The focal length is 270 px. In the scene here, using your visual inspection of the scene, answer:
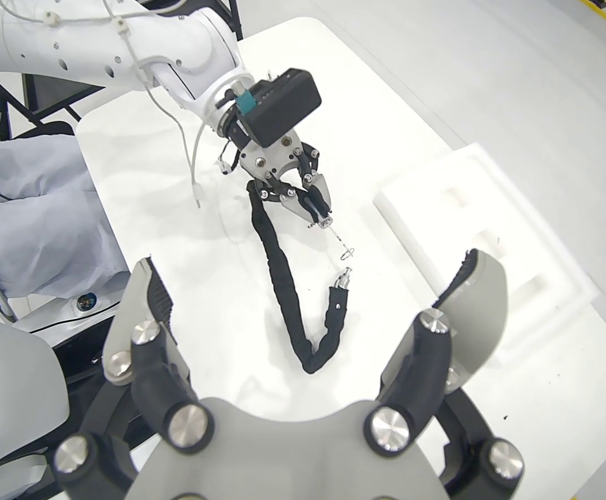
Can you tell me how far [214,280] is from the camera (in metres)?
0.42

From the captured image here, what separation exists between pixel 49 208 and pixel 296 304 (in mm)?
545

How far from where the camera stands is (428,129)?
51.0 centimetres

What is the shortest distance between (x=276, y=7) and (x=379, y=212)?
73.64 inches

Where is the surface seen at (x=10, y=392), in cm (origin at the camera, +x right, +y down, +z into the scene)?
(-34.1, 16.7, 27.7)

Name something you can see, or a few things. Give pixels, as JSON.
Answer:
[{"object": "black sleeved chain", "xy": [286, 288]}]

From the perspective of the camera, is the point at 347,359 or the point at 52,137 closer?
the point at 347,359

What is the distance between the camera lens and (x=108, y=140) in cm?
50.6

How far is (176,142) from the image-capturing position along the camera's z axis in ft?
1.65

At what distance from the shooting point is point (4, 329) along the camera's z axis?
31.6 centimetres

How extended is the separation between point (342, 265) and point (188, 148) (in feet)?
1.20

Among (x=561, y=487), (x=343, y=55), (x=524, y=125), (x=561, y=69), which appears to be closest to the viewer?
(x=561, y=487)

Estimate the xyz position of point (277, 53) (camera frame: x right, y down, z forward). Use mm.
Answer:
(-60, -441, 573)

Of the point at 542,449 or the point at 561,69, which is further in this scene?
the point at 561,69

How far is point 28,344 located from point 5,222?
0.31 m

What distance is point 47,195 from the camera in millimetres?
529

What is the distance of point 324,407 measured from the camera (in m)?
0.37

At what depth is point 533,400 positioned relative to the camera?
1.205 ft
